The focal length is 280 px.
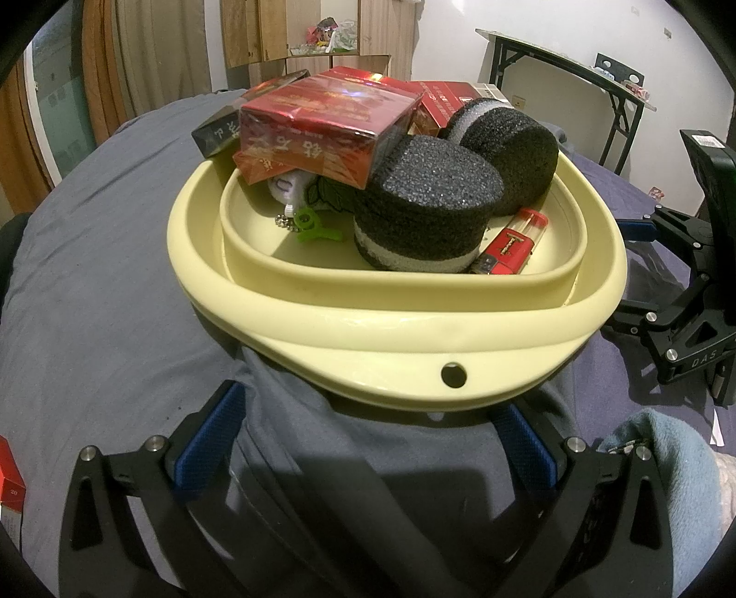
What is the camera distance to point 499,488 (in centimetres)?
8.0

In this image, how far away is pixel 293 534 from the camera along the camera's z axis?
2.83 inches

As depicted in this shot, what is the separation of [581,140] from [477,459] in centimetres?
234.2

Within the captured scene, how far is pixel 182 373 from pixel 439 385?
4.51 inches

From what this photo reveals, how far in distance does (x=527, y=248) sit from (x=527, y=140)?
0.059 m

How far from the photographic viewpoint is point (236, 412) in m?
0.092

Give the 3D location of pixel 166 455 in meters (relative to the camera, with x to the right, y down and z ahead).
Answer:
(-0.056, 0.043, 0.053)

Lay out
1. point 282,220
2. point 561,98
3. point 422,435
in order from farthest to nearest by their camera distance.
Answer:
point 561,98, point 282,220, point 422,435

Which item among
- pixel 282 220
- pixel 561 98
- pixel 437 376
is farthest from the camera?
pixel 561 98

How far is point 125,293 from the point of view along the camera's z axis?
129 millimetres

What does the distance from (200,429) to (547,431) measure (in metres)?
0.110

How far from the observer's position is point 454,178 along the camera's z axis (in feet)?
0.339

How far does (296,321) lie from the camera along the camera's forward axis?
0.077m

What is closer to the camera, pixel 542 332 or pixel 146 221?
pixel 542 332

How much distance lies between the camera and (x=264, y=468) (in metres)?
0.086

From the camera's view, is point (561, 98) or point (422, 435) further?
point (561, 98)

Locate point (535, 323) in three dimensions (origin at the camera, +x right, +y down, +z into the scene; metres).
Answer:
(0.052, 0.008, 0.076)

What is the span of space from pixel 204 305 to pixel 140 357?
76mm

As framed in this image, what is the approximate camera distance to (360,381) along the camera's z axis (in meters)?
0.070

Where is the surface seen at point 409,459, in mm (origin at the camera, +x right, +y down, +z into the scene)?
(16, 60, 91)

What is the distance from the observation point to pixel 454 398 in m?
0.068

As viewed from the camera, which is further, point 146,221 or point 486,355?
point 146,221

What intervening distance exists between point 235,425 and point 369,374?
2.46 inches
